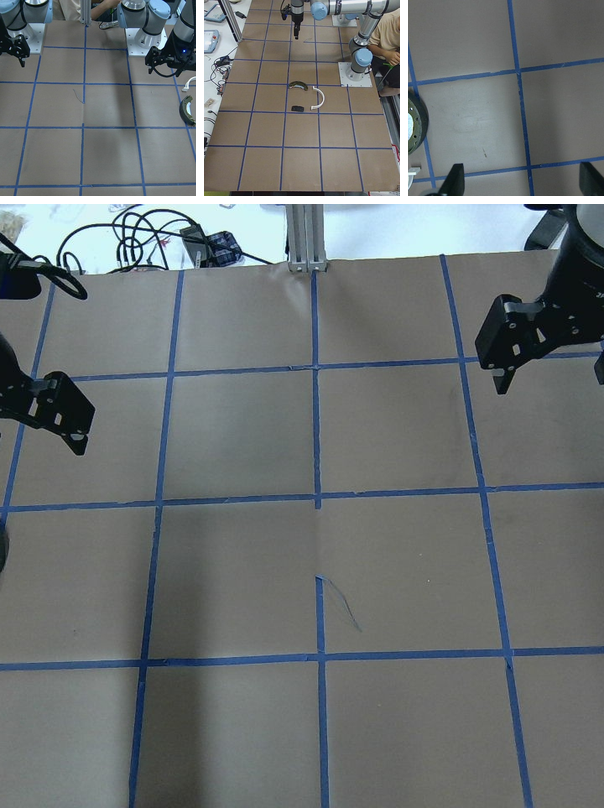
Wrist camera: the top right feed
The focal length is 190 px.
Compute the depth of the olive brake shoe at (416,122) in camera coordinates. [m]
It's 0.431 m away.
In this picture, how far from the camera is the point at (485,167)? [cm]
Its depth is about 46.8 cm.
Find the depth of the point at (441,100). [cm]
About 44.2 cm from the camera.
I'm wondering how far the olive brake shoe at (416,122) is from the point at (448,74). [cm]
approx 13.0 cm
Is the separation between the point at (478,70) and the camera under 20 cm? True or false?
False
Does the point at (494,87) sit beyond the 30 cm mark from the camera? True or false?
True
